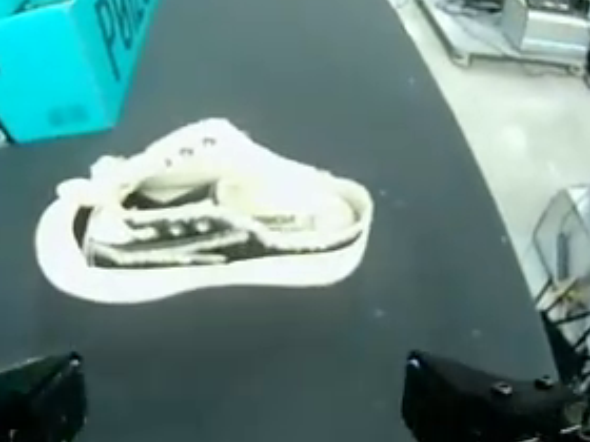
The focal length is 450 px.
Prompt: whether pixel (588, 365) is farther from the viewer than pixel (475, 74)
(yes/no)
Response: no

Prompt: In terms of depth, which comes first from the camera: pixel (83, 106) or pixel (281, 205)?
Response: pixel (281, 205)

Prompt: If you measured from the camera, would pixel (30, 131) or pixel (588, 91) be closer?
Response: pixel (30, 131)

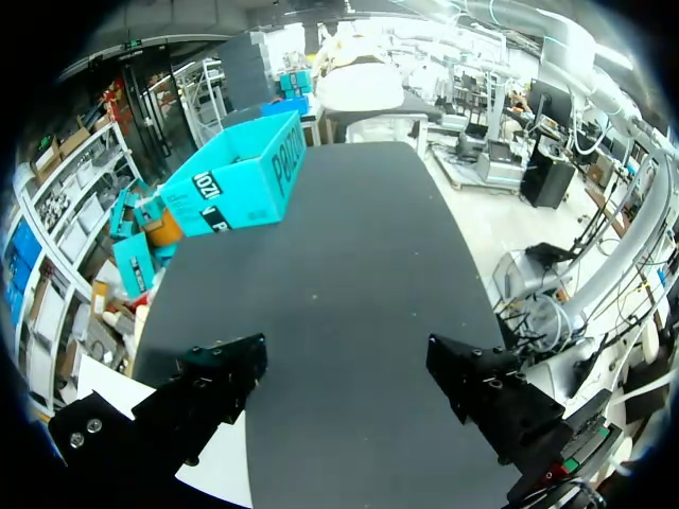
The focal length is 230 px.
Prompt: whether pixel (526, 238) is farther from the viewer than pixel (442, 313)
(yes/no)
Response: yes

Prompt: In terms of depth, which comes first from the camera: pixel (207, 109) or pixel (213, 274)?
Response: pixel (213, 274)

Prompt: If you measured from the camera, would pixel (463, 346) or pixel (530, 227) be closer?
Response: pixel (463, 346)

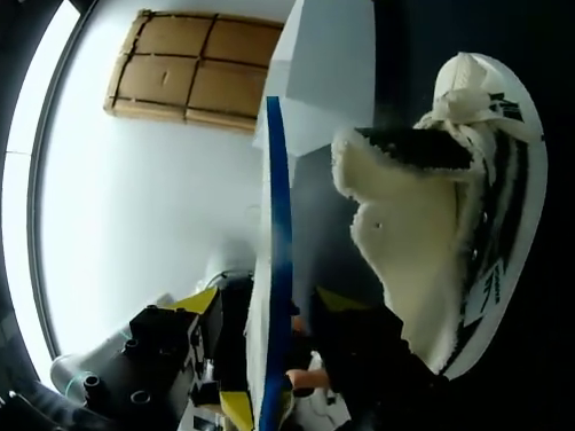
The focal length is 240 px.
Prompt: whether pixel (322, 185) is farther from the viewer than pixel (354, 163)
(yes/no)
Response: yes

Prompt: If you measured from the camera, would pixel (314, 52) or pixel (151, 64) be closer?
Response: pixel (314, 52)

